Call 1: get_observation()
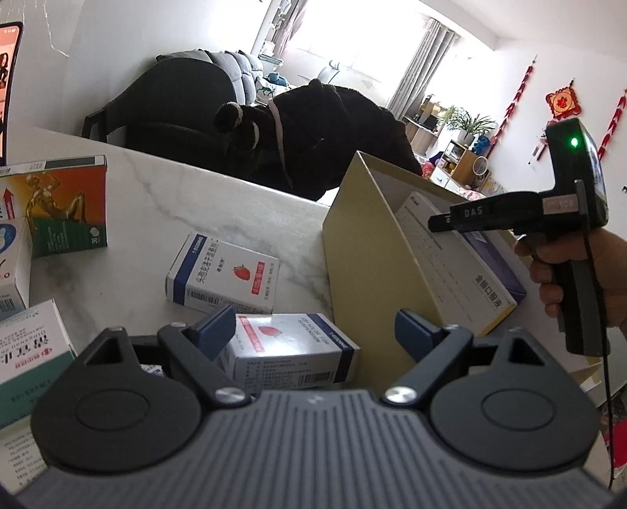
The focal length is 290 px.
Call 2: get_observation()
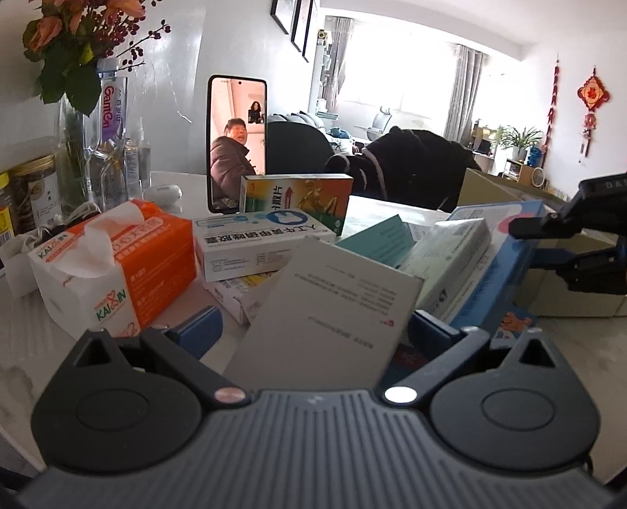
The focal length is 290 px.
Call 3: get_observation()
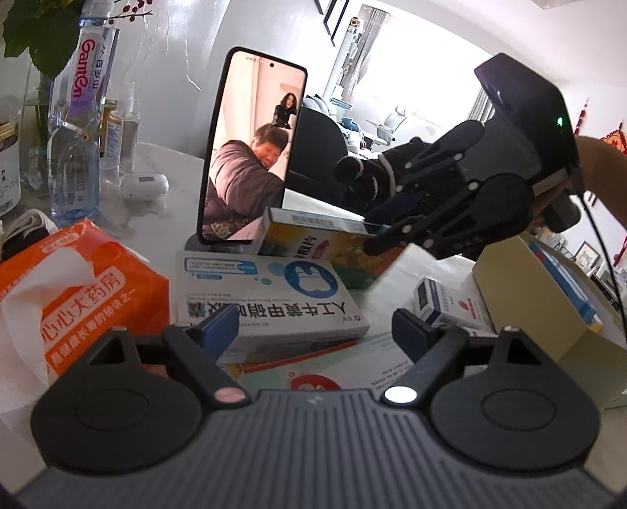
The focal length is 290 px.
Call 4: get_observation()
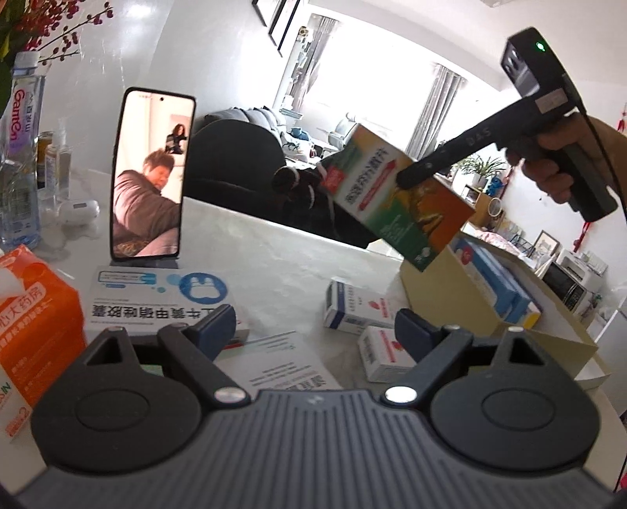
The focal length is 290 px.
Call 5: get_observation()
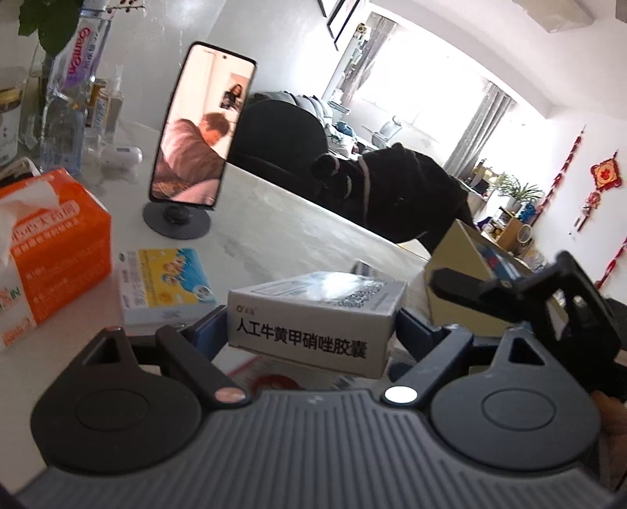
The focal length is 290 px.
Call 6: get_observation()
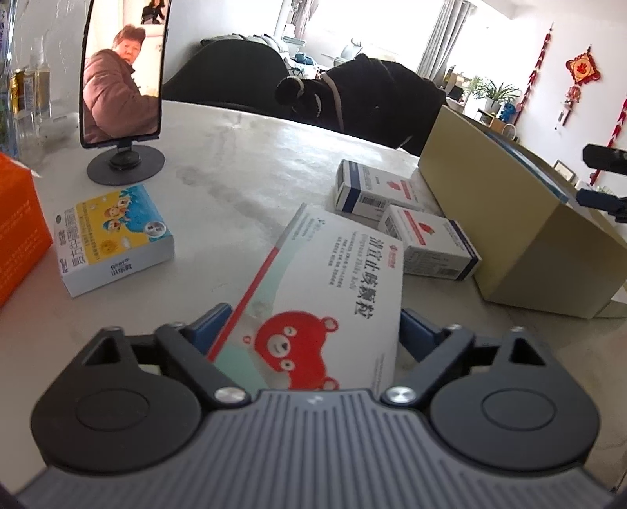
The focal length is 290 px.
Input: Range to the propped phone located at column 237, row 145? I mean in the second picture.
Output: 31.6 centimetres
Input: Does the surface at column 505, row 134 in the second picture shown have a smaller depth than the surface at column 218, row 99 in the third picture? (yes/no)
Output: No
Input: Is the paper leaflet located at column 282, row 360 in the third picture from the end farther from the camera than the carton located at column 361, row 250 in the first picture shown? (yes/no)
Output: No
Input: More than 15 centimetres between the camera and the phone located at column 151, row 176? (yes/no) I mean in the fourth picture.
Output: Yes
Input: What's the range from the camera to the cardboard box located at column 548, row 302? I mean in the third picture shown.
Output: 25.9 centimetres
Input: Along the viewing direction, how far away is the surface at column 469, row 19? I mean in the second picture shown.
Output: 259.8 centimetres
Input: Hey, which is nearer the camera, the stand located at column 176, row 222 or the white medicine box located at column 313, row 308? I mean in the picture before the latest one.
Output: The white medicine box
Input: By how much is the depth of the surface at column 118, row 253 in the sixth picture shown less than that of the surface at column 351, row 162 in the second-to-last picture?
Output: 84.9 centimetres
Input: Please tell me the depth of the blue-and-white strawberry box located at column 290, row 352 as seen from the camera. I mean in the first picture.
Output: 16.3 centimetres
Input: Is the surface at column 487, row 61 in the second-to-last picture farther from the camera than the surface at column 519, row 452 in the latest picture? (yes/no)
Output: Yes
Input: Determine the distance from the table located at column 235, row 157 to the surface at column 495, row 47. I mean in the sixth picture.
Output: 446.1 centimetres
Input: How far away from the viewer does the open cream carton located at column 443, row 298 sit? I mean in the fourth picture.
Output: 34.9 centimetres
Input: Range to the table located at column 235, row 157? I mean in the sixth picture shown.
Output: 31.1 centimetres
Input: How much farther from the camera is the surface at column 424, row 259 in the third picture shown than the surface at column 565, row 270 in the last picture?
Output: 25.3 centimetres
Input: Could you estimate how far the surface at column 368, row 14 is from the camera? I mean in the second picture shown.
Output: 294.0 centimetres
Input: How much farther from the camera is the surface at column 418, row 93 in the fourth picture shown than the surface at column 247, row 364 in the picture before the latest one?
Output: 395.9 centimetres
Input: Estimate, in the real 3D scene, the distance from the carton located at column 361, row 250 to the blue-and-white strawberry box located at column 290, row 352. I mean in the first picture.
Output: 11.5 centimetres
